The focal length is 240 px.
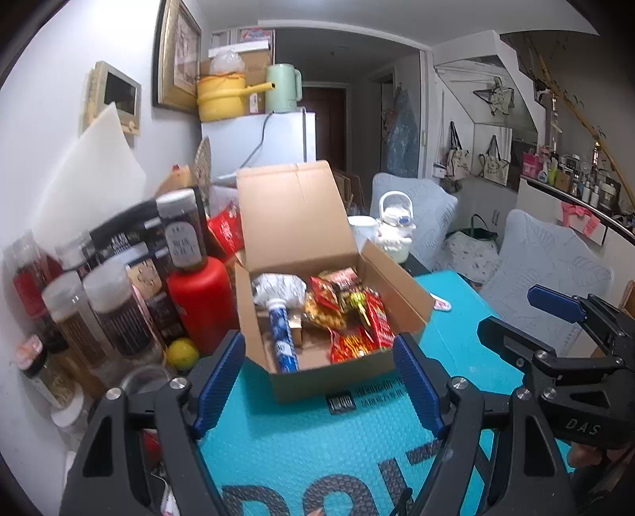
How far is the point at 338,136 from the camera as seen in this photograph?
3562 millimetres

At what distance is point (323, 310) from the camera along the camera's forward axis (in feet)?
1.332

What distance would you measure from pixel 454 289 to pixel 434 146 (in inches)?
68.90

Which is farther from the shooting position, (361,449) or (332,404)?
(332,404)

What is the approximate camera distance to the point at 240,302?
13.18 inches

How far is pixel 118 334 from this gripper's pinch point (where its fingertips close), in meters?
0.234

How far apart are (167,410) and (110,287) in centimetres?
20.6

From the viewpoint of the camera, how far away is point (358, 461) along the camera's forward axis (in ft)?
0.759

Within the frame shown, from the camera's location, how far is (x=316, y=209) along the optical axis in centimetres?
52.0

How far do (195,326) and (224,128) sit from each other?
89.6cm

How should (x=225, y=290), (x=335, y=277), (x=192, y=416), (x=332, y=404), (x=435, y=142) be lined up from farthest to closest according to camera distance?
1. (x=435, y=142)
2. (x=335, y=277)
3. (x=225, y=290)
4. (x=332, y=404)
5. (x=192, y=416)

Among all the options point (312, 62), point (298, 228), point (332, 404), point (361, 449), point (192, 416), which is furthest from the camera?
point (312, 62)

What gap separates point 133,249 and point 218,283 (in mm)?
165

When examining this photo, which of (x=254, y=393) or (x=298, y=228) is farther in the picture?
(x=298, y=228)

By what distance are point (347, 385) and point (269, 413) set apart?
0.122m

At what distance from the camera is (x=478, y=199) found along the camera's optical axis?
1940mm

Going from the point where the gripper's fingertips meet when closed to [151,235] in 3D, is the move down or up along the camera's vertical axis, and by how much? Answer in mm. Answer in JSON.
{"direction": "up", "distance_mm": 89}

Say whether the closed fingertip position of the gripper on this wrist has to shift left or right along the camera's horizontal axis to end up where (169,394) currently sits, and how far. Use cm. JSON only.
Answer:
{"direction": "left", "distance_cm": 5.3}

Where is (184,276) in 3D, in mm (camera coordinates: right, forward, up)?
(-197, 325, -12)

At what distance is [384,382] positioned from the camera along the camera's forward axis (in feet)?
1.114

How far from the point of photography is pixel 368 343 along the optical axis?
0.373 m

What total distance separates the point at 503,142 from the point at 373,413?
112.07 inches

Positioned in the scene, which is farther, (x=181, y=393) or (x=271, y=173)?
(x=271, y=173)

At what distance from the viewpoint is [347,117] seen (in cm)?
338.0

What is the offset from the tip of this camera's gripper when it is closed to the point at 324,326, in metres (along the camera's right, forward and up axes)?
(0.013, 0.271, -0.063)

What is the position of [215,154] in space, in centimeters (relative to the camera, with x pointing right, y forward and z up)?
(-44.4, 92.0, 50.2)

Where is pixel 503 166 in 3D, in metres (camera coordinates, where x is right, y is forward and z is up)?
(1.961, 1.820, 1.064)
